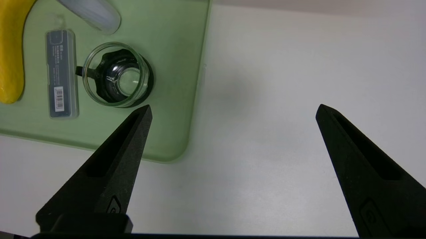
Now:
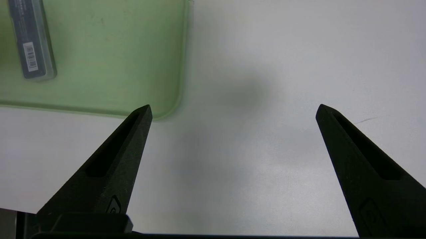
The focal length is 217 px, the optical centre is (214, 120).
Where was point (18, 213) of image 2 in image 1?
[14, 236]
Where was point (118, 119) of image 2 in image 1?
hidden
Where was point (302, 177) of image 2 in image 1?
[289, 223]
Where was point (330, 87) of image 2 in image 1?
[316, 147]
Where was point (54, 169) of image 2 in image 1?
hidden
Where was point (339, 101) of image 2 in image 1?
[322, 159]
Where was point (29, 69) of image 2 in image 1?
[56, 110]
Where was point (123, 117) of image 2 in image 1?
hidden
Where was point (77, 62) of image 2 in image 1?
[99, 105]
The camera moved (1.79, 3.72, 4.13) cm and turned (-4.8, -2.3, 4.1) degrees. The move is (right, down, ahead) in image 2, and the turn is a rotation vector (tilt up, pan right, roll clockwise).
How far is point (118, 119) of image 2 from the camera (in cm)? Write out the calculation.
Same point in image 1: hidden, so can't triangulate
Depth by eye ≈ 26.3 cm
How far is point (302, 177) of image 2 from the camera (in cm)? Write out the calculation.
Same point in image 1: (289, 223)
Lens distortion: small
With the camera's turn undone = (289, 223) rotated by (4.8, 2.3, -4.1) degrees = (303, 197)
Parallax in y = 197 - 177 = 20 px
Pixels from centre = 197 - 120 = 77 px
Depth = (focal length * move down - pixels from centre * move ahead) / parallax = (217 * 3.72 - 77 * 4.13) / 20 = (807.24 - 318.01) / 20 = 489.23 / 20 = 24.5 cm
